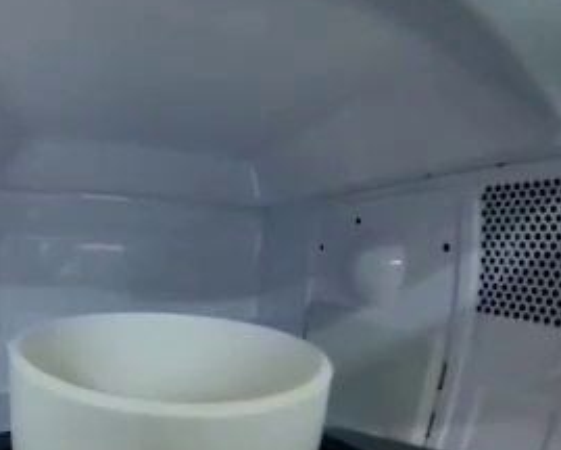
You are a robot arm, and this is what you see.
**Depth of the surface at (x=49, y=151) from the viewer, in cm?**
I'd say 19.5 centimetres.

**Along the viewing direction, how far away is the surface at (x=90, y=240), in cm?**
Somewhere near 22.4 centimetres.

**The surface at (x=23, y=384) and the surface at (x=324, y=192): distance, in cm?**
Best guess: 22.7 centimetres.

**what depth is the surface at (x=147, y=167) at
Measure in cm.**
About 24.2 centimetres from the camera.

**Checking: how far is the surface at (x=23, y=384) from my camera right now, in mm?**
Close to 41 millimetres.

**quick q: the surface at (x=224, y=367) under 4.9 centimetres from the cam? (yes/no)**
no

